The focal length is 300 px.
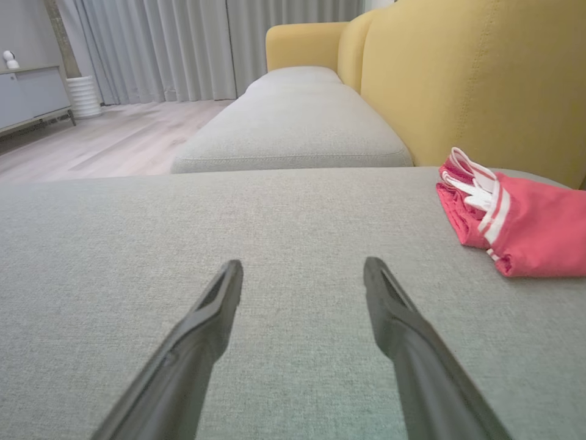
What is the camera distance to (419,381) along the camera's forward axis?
63 millimetres

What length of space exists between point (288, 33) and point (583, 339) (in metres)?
2.94

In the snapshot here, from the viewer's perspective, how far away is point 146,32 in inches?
132.51

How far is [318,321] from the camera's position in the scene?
202mm

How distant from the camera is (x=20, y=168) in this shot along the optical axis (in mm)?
1822

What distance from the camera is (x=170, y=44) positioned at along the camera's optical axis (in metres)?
3.42

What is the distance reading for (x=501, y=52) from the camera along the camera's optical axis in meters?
0.49

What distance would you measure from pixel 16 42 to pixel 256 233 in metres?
3.44

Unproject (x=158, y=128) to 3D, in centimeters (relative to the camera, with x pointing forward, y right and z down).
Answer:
(255.1, -110.9, -75.3)

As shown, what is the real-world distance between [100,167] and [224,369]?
192.5 cm

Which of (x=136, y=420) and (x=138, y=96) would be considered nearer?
(x=136, y=420)

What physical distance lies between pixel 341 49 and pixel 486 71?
211.8cm

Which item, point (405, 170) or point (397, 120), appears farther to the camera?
point (397, 120)

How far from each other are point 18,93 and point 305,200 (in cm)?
298.0

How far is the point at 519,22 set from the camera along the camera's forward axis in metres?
0.47

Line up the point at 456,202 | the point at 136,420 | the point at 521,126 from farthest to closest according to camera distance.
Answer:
the point at 521,126
the point at 456,202
the point at 136,420

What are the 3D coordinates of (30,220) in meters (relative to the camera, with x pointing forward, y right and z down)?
(0.344, -0.302, 0.000)

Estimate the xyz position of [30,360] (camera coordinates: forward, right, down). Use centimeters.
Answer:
(18.5, -17.0, 9.1)

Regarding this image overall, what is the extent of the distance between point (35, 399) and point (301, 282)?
0.18 metres

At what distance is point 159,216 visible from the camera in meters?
0.33

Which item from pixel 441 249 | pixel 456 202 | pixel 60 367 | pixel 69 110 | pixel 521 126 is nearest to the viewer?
pixel 60 367

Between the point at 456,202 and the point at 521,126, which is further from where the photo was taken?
the point at 521,126

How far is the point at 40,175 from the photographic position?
66.91 inches
